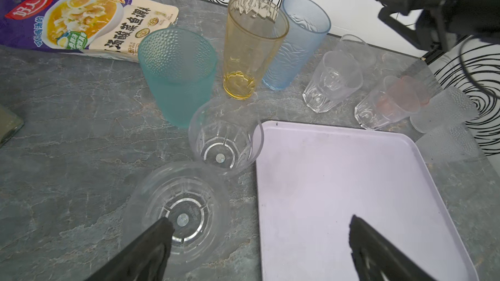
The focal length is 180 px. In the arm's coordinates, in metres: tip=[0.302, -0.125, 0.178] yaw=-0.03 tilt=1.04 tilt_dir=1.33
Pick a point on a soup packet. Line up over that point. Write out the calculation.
Soup packet: pixel (70, 15)
Where the gripper would land: (218, 231)
Error right in the picture ≈ -0.261 m
Error up in the picture ≈ 0.276 m
Picture right, in the arm's axes = (cos(yaw), sin(yaw)) = (cos(-0.03), sin(-0.03)) = (1.000, -0.030)
Picture up, in the arm's axes = (-sin(yaw), cos(yaw)) = (0.030, 1.000)
Move = error right × picture right + error up × picture up = -0.261 × (1.000, -0.030) + 0.276 × (0.030, 1.000) = (-0.253, 0.284) m
Target = tip + move = (0.302, -0.125) + (-0.253, 0.284) = (0.049, 0.159) m
Length of the move = √((-0.253)² + 0.284²) = 0.380 m
Lined up already (within 0.02 m)? 0.380 ≥ 0.02, so no
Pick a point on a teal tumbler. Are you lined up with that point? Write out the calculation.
Teal tumbler: pixel (165, 45)
Where the gripper would land: (218, 231)
Error right in the picture ≈ -0.093 m
Error up in the picture ≈ 0.174 m
Picture right, in the arm's axes = (cos(yaw), sin(yaw)) = (cos(-0.03), sin(-0.03)) = (1.000, -0.030)
Picture up, in the arm's axes = (-sin(yaw), cos(yaw)) = (0.030, 1.000)
Move = error right × picture right + error up × picture up = -0.093 × (1.000, -0.030) + 0.174 × (0.030, 1.000) = (-0.088, 0.177) m
Target = tip + move = (0.302, -0.125) + (-0.088, 0.177) = (0.214, 0.052) m
Length of the move = √((-0.088)² + 0.177²) = 0.198 m
Lined up (within 0.02 m)? 0.198 ≥ 0.02, so no
